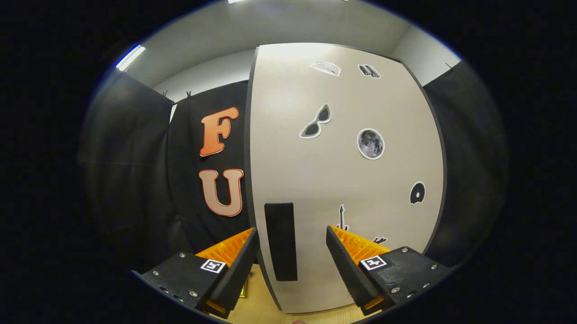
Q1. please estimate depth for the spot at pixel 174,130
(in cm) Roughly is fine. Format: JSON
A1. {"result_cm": 73}

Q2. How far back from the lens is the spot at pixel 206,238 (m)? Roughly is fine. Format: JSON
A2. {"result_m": 0.74}

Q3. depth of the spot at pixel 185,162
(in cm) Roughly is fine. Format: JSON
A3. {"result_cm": 75}

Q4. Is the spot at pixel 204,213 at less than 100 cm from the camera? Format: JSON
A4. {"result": true}

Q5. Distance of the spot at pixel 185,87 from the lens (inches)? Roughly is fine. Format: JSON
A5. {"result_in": 43}

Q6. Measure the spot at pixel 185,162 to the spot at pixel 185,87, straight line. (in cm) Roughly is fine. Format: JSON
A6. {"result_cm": 120}

